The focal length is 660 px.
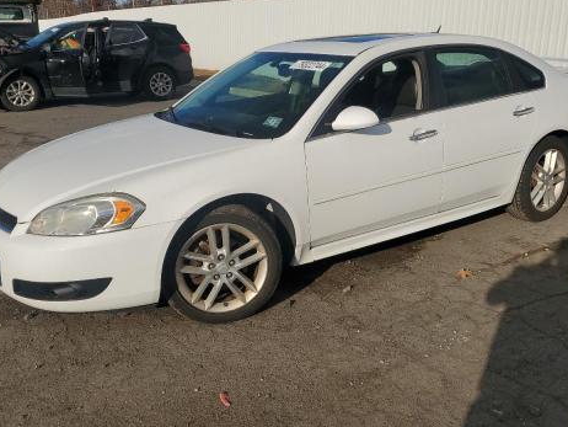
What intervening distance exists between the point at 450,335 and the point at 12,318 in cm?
251

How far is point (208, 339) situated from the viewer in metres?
3.63

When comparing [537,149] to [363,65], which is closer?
[363,65]

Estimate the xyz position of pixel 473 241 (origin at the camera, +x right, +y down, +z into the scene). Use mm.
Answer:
(1440, 213, 4986)

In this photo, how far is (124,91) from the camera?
13.3 m

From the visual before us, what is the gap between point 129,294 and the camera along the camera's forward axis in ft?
11.5

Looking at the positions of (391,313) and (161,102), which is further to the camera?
(161,102)

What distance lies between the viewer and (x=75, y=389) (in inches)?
124

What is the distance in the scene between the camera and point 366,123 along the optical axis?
3.95m

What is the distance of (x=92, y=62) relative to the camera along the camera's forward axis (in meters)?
12.6

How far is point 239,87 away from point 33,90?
8885 millimetres

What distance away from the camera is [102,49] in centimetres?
1275

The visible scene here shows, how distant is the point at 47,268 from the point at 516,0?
10841 millimetres

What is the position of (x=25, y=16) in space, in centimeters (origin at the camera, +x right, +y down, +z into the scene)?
(-769, -584, 1932)

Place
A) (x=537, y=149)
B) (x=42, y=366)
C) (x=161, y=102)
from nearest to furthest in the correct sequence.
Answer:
(x=42, y=366) → (x=537, y=149) → (x=161, y=102)

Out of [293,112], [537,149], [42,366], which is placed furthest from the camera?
[537,149]

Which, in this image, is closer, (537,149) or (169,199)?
(169,199)

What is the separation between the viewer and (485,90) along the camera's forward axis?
4890 mm

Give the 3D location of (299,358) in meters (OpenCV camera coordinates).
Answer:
(0.08, 0.75, 3.41)

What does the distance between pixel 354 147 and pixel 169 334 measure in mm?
1592

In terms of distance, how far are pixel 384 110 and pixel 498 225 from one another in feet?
5.31

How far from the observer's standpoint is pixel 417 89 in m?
4.56

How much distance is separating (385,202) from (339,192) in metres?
0.39
